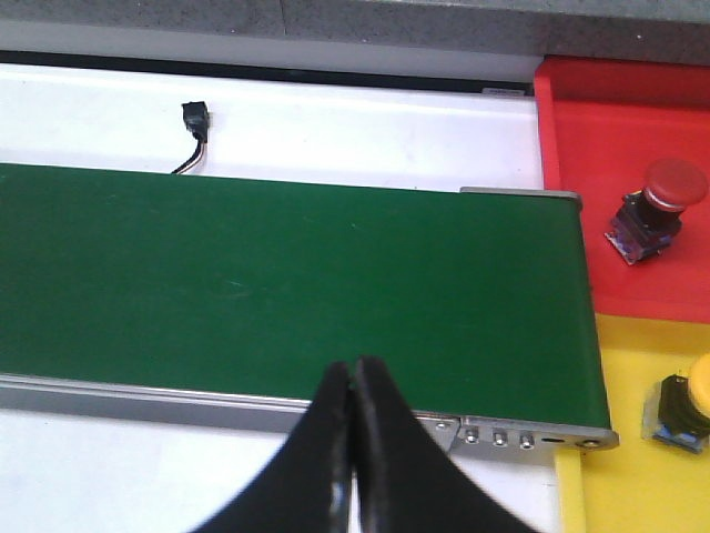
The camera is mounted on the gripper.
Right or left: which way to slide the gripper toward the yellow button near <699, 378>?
Right.

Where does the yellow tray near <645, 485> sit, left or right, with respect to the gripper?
Right.

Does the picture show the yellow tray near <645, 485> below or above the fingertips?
Below.

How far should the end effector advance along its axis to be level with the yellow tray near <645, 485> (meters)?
About 0.160 m.

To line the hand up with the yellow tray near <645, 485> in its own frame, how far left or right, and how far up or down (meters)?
Right 0.169 m, then down 0.172 m.

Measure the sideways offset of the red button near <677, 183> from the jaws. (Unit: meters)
Right 0.202 m.

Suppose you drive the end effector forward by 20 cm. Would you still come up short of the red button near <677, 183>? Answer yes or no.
Yes.

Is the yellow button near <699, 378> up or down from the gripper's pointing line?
Down.

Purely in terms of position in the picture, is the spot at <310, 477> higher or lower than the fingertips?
Lower.

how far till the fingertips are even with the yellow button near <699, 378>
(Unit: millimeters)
About 149 mm.

